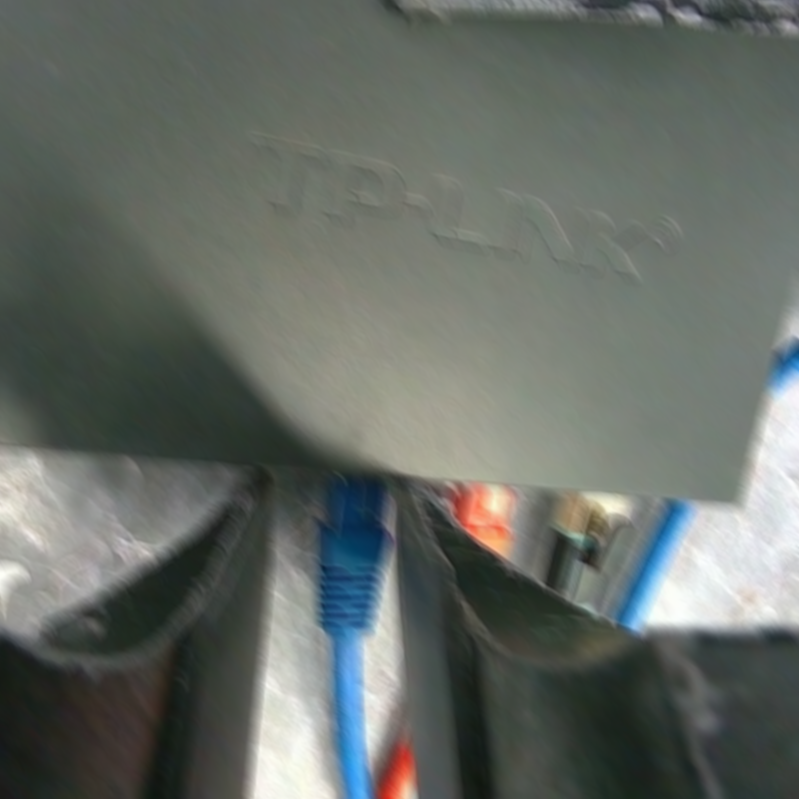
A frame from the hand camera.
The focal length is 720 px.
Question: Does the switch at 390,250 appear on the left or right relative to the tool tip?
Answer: right

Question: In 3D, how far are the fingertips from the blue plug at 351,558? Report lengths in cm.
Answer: 1.5 cm

